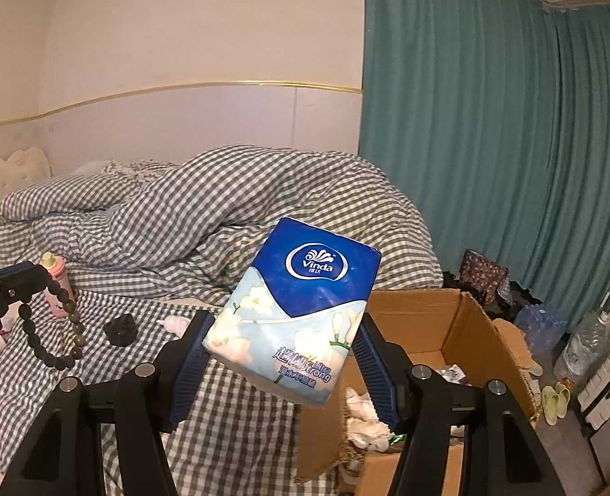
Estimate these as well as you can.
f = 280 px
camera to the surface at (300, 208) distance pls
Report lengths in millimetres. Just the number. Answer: 621
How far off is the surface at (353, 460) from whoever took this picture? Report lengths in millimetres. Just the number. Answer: 203
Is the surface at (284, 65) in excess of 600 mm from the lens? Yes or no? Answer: yes
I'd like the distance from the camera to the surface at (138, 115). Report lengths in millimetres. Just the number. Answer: 1175
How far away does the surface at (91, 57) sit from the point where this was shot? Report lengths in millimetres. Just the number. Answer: 964
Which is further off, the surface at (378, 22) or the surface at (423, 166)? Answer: surface at (423, 166)
